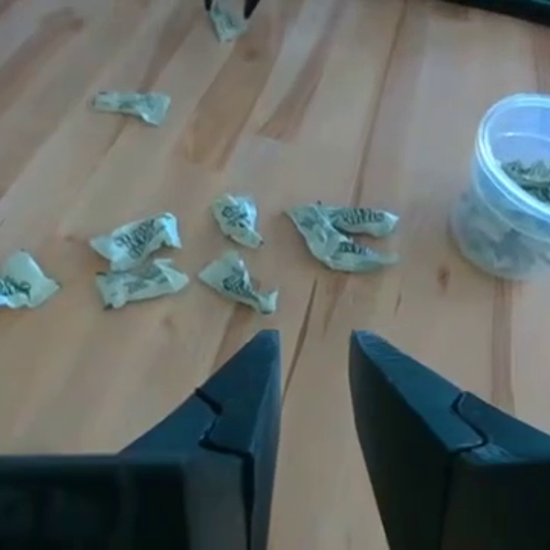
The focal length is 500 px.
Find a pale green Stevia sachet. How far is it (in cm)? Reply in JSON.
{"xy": [147, 106], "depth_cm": 39.6}
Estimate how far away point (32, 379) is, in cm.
27.2
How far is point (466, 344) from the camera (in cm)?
31.1
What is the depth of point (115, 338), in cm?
28.9
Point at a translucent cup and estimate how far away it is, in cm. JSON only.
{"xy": [520, 236], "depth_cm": 29.6}
